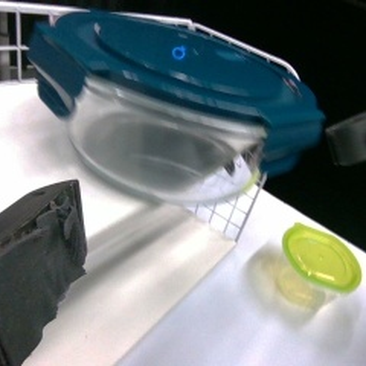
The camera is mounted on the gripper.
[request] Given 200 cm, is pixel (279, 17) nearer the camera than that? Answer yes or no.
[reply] Yes
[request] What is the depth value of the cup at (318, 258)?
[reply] About 39.5 cm
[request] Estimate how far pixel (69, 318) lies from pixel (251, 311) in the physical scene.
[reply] About 19.7 cm
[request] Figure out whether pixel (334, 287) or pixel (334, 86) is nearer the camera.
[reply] Pixel (334, 287)
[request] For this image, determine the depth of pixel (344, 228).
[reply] About 116.7 cm
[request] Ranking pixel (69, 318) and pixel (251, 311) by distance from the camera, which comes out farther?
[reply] Pixel (251, 311)
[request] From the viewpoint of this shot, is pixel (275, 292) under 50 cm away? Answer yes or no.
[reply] Yes
